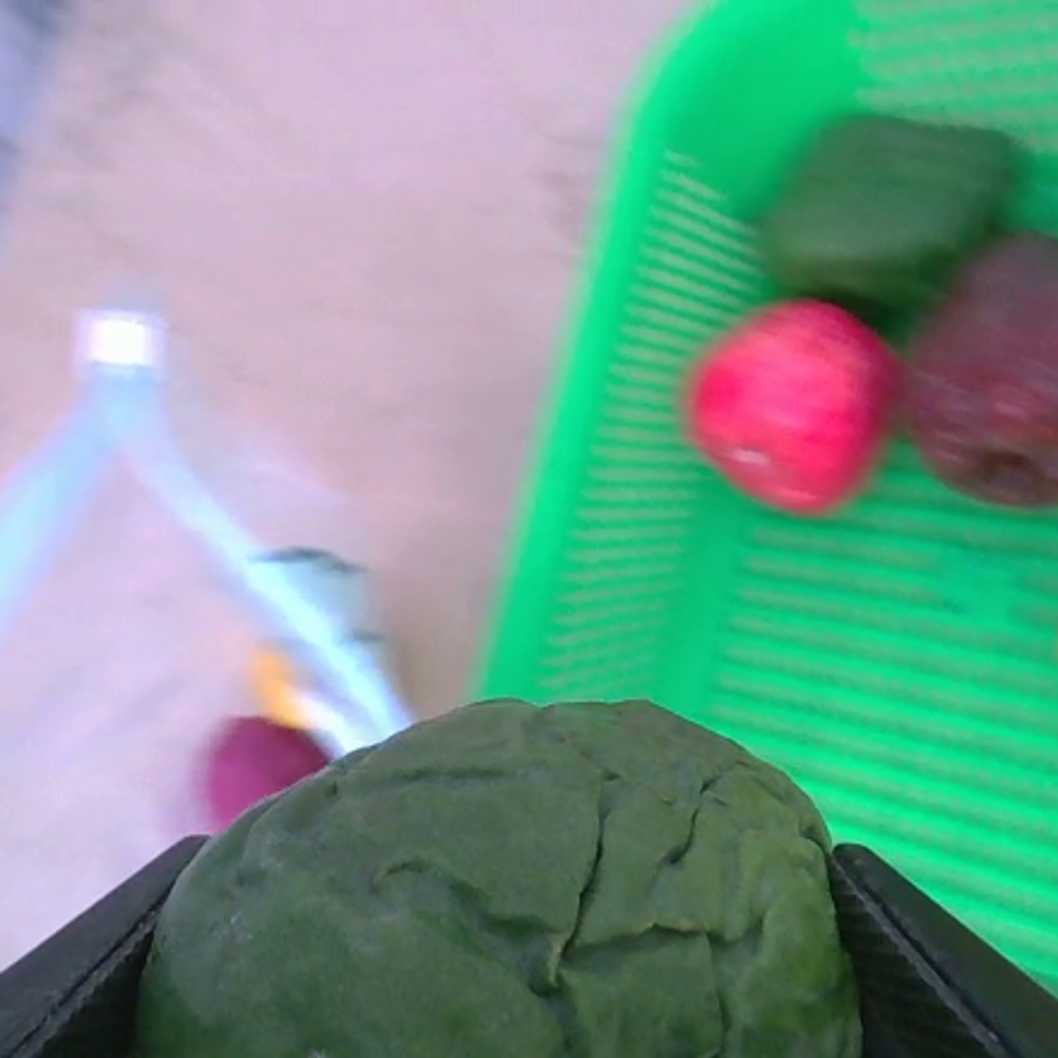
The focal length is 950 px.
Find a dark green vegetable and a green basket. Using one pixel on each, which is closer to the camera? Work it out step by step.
Dark green vegetable: pixel (525, 931), depth: about 7.6 cm
Green basket: pixel (878, 643), depth: about 34.4 cm
Comparison: 7.6 < 34.4
Closer to the camera: dark green vegetable
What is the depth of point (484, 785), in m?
0.087
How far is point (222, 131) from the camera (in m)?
0.583
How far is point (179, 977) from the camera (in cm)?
7.5
